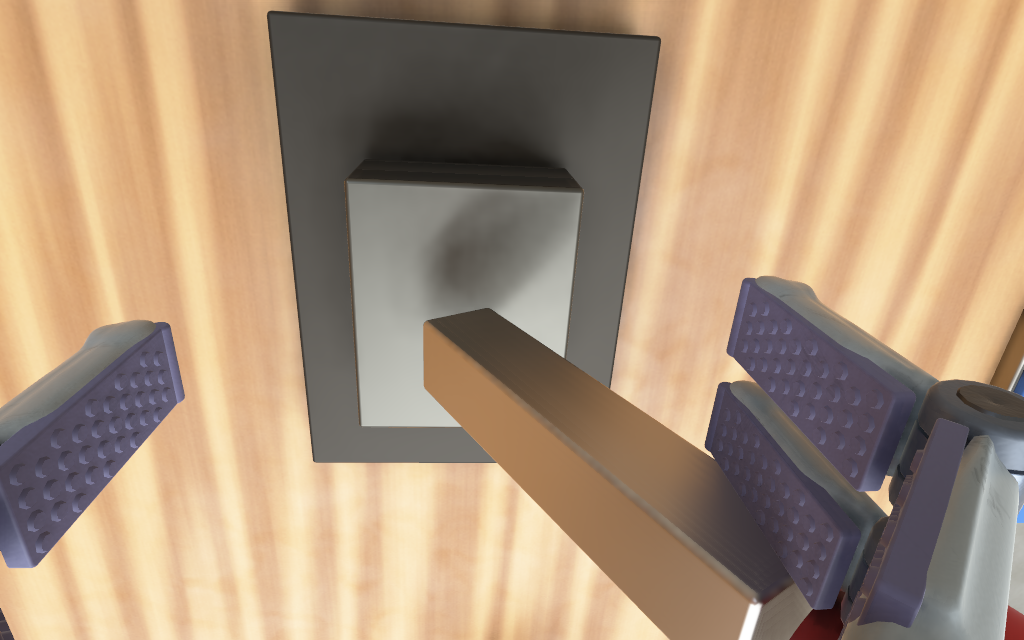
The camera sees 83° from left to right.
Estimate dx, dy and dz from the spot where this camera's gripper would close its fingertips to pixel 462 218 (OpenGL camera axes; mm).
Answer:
(-8, 48, -93)

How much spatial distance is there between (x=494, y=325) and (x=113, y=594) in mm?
374

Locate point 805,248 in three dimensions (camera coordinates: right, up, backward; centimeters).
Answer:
(16.3, 4.0, -32.4)

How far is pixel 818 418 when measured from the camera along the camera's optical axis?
0.100 meters

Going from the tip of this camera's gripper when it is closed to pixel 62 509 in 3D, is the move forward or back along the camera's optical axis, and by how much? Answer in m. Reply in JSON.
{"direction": "back", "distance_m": 0.040}

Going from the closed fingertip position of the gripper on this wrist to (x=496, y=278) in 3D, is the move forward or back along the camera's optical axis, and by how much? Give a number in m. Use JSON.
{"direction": "forward", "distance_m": 0.104}

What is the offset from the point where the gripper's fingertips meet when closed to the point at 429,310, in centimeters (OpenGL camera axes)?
(-2.2, 1.4, -10.8)

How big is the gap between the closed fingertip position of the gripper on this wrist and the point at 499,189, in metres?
0.107

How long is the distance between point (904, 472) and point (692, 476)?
0.170 ft

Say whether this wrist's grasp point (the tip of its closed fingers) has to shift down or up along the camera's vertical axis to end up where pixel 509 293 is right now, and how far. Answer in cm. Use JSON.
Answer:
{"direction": "up", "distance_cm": 2.0}

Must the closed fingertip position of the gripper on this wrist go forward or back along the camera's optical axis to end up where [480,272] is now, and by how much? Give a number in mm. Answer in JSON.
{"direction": "forward", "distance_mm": 102}

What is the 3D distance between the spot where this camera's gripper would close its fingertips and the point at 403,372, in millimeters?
124

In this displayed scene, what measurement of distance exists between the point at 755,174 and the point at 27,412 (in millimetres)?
308

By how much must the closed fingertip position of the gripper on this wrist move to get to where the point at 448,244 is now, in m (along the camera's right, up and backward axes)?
(-0.013, 0.039, -0.097)

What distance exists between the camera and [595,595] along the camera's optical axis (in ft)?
1.400

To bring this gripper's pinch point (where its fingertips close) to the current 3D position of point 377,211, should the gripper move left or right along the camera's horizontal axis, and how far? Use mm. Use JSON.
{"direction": "left", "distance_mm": 39}

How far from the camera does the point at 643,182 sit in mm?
302

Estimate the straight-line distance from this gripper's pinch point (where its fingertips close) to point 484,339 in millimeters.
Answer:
62

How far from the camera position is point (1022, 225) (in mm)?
327

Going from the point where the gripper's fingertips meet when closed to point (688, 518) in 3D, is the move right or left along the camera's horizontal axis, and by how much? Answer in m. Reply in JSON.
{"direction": "right", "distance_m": 0.048}
